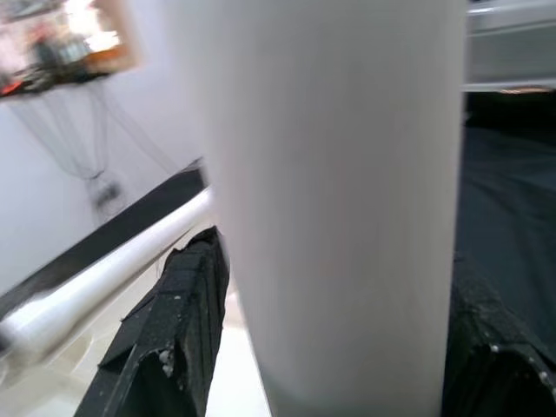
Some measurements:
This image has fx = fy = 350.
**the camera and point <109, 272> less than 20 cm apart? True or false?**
false

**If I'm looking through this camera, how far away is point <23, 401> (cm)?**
26.1 cm

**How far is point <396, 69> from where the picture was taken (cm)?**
4.8 cm

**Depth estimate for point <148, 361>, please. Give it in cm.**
6.0 cm

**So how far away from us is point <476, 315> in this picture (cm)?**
6.3 cm

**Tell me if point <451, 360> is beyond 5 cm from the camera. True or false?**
true

